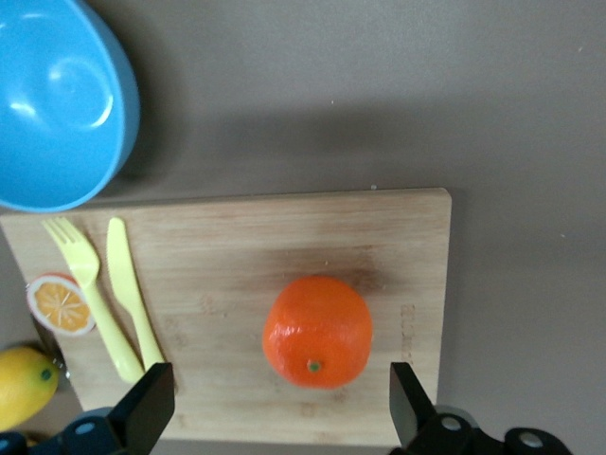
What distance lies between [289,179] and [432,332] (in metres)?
0.157

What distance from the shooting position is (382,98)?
0.230 m

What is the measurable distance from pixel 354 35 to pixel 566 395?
0.332m

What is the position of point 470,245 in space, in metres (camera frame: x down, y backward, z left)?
(0.010, -0.263, -0.118)

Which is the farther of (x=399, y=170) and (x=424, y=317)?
(x=424, y=317)

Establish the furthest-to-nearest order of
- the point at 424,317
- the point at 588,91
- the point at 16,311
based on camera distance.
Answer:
the point at 16,311
the point at 424,317
the point at 588,91

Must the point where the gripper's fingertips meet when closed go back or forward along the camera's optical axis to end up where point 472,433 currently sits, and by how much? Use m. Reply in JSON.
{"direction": "back", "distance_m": 0.064}

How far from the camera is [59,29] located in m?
0.213

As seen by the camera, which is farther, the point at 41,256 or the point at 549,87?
the point at 41,256

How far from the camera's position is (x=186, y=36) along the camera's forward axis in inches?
8.88

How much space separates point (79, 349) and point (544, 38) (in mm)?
411

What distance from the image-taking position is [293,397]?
31.8cm

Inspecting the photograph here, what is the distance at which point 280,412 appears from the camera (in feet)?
1.070

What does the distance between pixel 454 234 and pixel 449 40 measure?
0.125 meters

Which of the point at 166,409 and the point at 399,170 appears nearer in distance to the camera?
the point at 166,409

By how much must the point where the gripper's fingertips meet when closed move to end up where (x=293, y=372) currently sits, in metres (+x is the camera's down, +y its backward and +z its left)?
(0.026, -0.066, -0.002)

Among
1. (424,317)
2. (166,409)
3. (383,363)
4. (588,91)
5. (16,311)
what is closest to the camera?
(166,409)

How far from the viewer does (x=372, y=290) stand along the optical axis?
0.268 m

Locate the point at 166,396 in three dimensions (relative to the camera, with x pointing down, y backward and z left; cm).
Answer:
(6.4, -14.2, 5.5)

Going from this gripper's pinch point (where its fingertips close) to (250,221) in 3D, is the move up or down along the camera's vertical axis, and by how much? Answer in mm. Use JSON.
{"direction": "up", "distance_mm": 69}

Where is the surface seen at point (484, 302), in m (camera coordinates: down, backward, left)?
(0.055, -0.280, -0.137)

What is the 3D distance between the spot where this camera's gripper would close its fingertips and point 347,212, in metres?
0.117

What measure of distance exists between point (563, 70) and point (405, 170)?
0.106 metres

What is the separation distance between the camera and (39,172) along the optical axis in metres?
0.234

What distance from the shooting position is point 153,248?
270mm

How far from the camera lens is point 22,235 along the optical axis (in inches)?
10.83

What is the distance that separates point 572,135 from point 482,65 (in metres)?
0.074
